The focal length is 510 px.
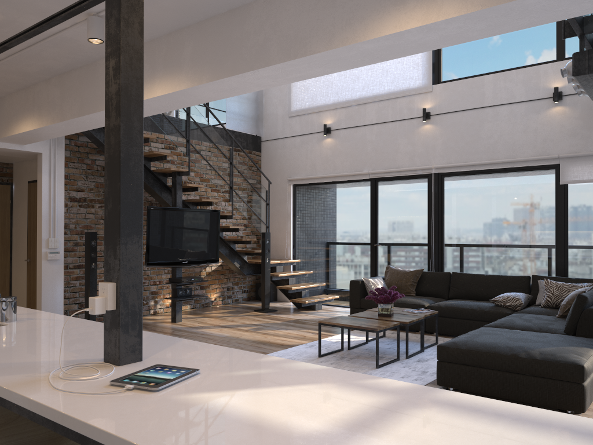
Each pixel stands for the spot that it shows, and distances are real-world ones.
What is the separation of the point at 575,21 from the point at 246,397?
391cm

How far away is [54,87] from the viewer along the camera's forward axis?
16.0 feet

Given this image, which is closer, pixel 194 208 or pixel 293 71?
pixel 293 71

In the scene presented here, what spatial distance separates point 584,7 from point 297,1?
1528 millimetres

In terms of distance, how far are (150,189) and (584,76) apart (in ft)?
16.8

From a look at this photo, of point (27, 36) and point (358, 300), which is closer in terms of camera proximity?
point (27, 36)

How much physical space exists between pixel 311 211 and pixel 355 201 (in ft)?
2.90

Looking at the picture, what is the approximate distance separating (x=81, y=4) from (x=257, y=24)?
4.49 feet

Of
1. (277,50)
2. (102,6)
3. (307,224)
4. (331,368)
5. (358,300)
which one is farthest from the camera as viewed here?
(307,224)

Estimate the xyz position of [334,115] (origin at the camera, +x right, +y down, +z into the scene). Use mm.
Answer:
(617, -1866, 8350)

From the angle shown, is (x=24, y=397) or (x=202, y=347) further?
(x=202, y=347)

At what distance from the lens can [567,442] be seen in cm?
116

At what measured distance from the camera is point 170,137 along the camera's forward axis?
21.5 ft

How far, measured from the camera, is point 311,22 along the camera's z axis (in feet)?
9.83

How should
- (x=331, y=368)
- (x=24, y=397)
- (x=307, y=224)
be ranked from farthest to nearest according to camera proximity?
(x=307, y=224) > (x=331, y=368) > (x=24, y=397)

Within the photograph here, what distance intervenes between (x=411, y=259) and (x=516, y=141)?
2.17 metres

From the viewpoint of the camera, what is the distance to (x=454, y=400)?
1452 mm

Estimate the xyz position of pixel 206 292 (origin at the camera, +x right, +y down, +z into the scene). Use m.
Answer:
(-1.45, 1.00, 8.29)

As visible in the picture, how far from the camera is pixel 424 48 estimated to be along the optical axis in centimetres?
288

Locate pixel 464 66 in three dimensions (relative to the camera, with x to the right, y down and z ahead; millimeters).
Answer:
(2324, -2265, 7094)

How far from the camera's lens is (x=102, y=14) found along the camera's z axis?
3448 millimetres

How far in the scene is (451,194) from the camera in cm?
722

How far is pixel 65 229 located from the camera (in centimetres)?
645
